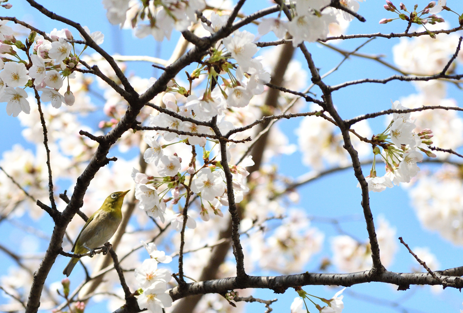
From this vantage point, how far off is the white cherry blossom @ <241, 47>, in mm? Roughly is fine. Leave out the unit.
460
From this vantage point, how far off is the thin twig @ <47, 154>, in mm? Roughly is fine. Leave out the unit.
556
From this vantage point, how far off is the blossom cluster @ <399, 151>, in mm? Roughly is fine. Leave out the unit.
549
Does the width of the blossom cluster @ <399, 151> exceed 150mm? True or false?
false
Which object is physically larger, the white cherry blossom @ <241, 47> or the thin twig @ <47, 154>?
thin twig
